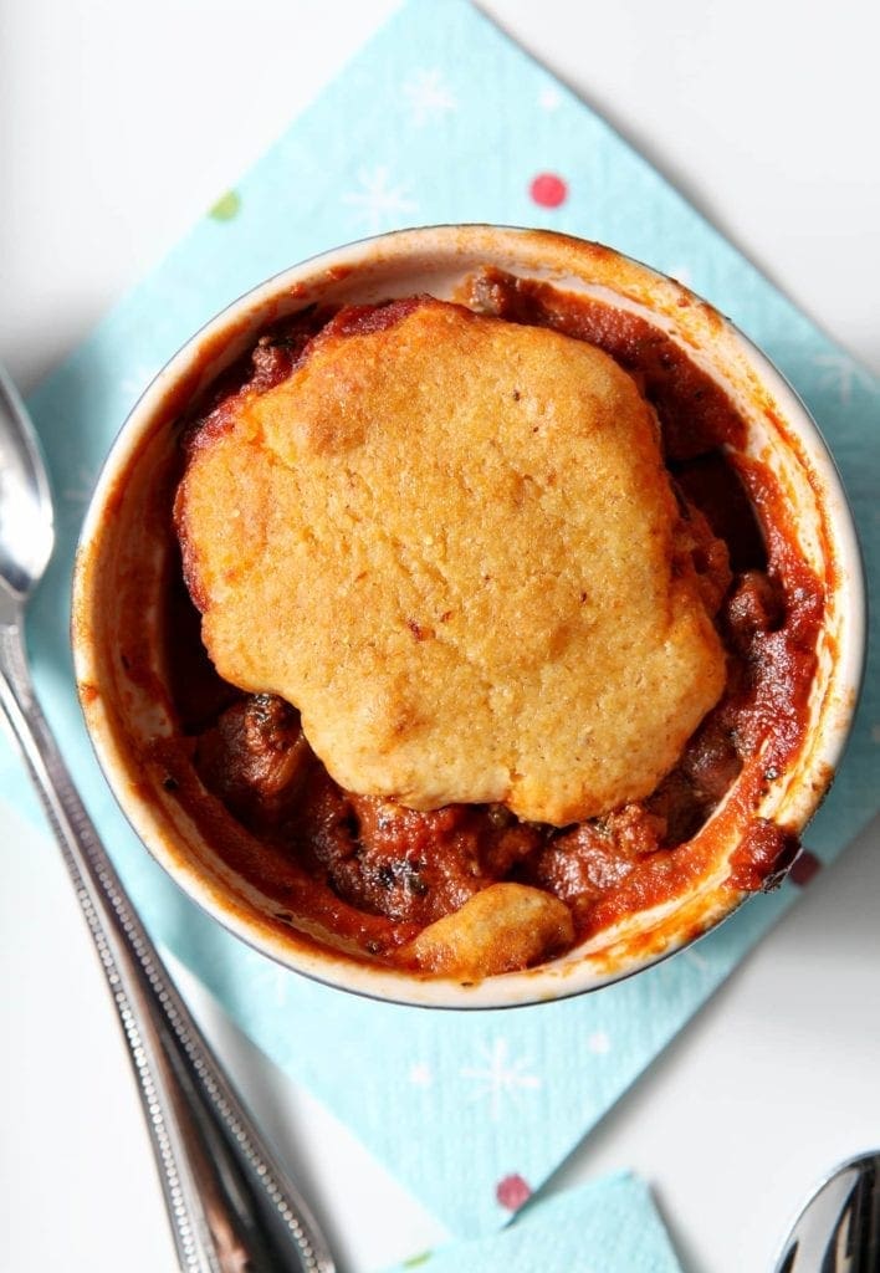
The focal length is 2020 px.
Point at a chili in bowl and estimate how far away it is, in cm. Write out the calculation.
Position in the image: (467, 620)
Edges: (80, 594), (863, 639)
Apparent size = sqrt((863 - 80)^2 + (639 - 594)^2) = 784 px
Real size ≈ 10.5 cm
Depth = focal length * real size / apparent size = 2020 * 10.5 / 784 = 27.1 cm
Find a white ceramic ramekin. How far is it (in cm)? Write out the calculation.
Position in the image: (143, 563)
Edges: (80, 658), (849, 519)
Apparent size = sqrt((849 - 80)^2 + (658 - 519)^2) = 781 px
Real size ≈ 10.6 cm
Depth = focal length * real size / apparent size = 2020 * 10.6 / 781 = 27.4 cm
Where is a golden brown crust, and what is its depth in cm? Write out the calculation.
Position in the image: (456, 568)
Edges: (242, 395), (678, 751)
Apparent size = sqrt((678 - 242)^2 + (751 - 395)^2) = 563 px
Real size ≈ 7.4 cm
Depth = focal length * real size / apparent size = 2020 * 7.4 / 563 = 26.6 cm
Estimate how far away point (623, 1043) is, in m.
0.310
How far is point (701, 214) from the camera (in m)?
0.316
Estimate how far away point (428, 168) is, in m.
0.316
